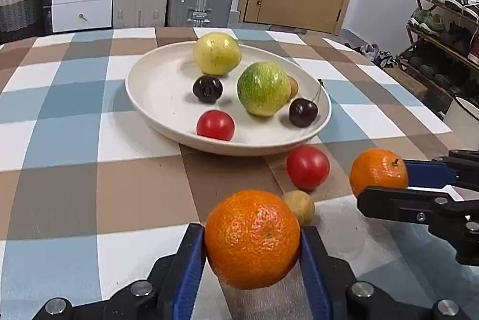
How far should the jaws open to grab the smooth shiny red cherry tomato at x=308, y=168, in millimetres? Just about 31 mm.
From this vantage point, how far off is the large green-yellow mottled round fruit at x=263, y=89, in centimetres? I'd say 24.1 cm.
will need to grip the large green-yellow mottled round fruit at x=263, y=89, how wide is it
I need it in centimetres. I'd put it at 4.9 cm.
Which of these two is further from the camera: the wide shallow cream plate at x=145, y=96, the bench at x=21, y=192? It's the wide shallow cream plate.
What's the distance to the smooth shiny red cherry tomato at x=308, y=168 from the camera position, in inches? It's 8.0 in away.
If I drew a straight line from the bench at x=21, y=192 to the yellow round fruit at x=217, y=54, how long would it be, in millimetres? They're about 224 mm apart.
